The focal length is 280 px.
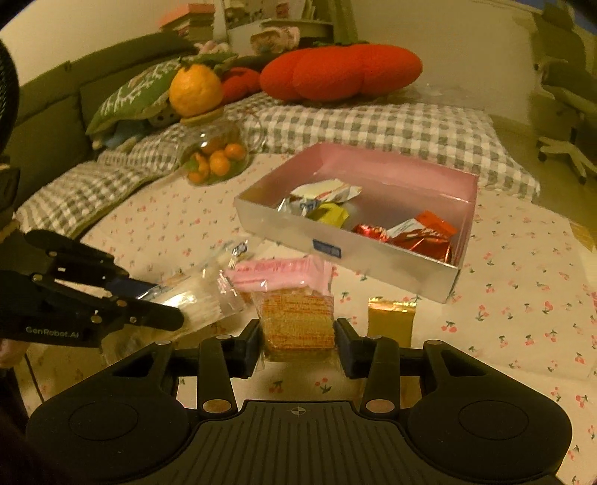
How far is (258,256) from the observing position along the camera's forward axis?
30.5 cm

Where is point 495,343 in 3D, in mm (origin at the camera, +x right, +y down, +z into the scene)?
(167, 73, 187)

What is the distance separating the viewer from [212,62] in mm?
389

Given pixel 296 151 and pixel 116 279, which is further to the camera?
pixel 296 151

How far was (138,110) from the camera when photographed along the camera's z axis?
1.655 feet

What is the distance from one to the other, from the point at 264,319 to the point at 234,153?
1.352ft

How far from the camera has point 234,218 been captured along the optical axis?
0.38 m

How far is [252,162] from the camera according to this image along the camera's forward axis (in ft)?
1.67

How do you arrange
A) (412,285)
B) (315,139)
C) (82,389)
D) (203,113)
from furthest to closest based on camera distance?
(315,139) → (203,113) → (412,285) → (82,389)

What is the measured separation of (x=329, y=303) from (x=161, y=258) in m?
0.28

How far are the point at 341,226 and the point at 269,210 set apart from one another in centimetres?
8.6

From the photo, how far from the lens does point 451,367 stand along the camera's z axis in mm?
73

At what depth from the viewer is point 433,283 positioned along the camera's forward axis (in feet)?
0.72

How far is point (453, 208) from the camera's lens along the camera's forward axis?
32.7 cm

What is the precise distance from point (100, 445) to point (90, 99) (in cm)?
112.9

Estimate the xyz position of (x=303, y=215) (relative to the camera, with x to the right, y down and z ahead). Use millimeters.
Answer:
(5, -43, 284)

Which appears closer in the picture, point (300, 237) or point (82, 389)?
point (82, 389)

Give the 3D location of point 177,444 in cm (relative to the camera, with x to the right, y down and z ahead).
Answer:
(-2.4, 3.6, 4.2)

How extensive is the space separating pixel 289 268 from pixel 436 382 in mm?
189

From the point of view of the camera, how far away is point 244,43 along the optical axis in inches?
46.47

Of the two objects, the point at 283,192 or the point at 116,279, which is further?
the point at 283,192

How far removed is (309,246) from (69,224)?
0.43 meters

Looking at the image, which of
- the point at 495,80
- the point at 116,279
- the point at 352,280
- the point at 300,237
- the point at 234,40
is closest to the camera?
the point at 116,279
